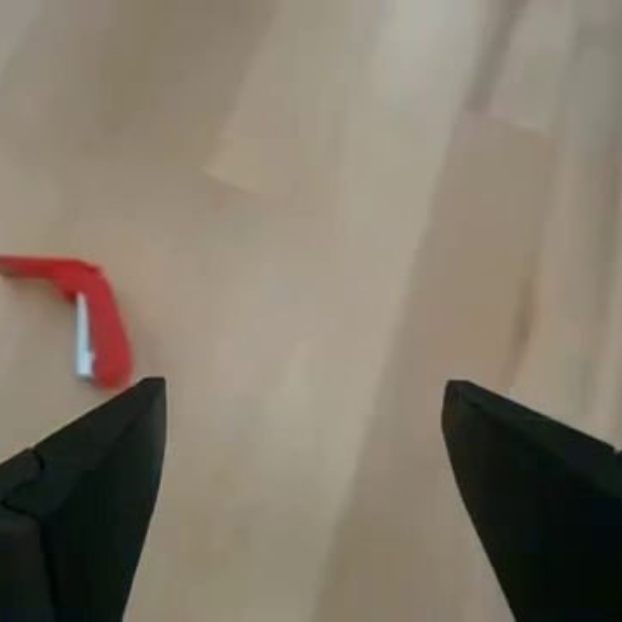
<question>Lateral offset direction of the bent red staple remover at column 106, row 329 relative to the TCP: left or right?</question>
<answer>Left, I think.</answer>
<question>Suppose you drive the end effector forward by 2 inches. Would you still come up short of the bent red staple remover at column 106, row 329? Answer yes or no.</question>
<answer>yes</answer>
